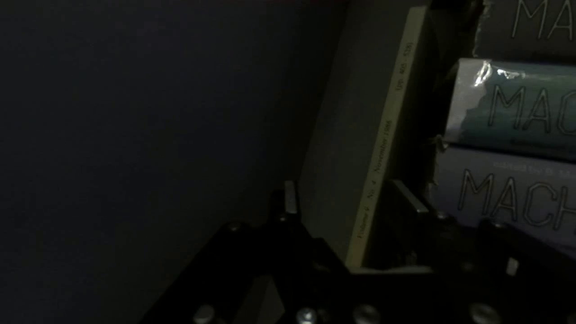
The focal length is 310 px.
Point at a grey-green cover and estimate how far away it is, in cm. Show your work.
Pixel: (513, 106)
Edge pixels: (509, 151), (519, 63)
Apparent size = √((519 − 509)² + (151 − 63)²) = 89 px
Physical size ≈ 4.0 cm
Distance from the camera = focal length × physical size ÷ apparent size = 310 × 4.0 ÷ 89 = 13.9 cm
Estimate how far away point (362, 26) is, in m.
0.320
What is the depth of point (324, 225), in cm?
32.2
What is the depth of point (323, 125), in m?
0.329
